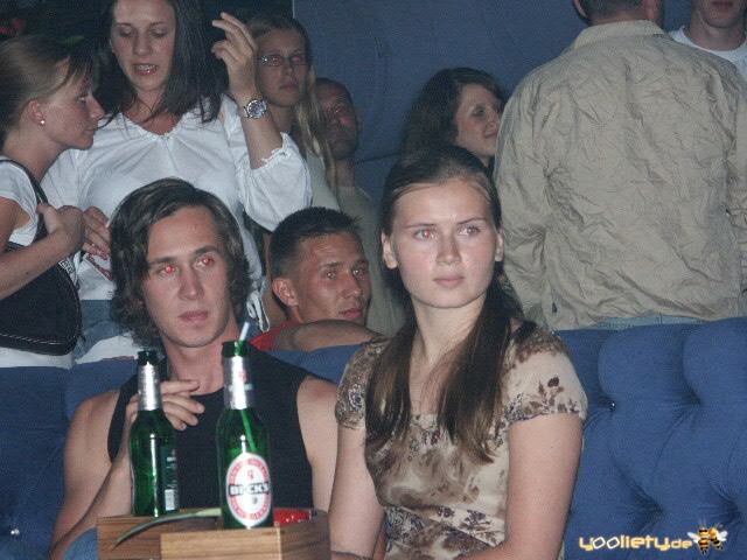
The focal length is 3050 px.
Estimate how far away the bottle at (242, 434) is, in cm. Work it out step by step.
Edges: (236, 340), (248, 529)
Real span ≈ 22.0 cm
Span in the image = √((248 − 236)² + (529 − 340)²) = 189 px
Depth = focal length × real span / span in the image = 3050 × 22.0 / 189 = 355.0 cm
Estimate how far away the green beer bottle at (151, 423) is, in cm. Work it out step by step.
Edges: (149, 350), (155, 516)
Real span ≈ 22.2 cm
Span in the image = √((155 − 149)² + (516 − 350)²) = 166 px
Depth = focal length × real span / span in the image = 3050 × 22.2 / 166 = 407.9 cm
